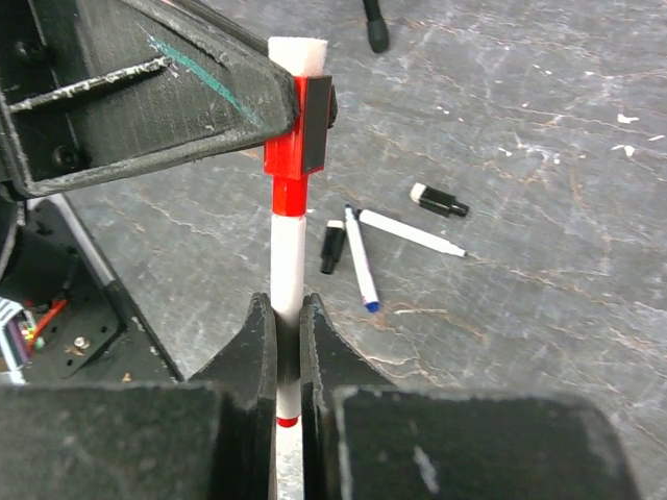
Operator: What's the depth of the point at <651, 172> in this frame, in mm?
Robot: 299 mm
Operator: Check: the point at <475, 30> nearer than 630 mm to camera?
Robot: yes
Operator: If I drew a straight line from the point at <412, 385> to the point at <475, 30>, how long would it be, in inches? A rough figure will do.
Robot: 11 in
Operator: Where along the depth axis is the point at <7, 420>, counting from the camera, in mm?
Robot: 31 mm
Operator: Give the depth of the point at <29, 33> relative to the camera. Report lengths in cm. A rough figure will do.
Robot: 12 cm
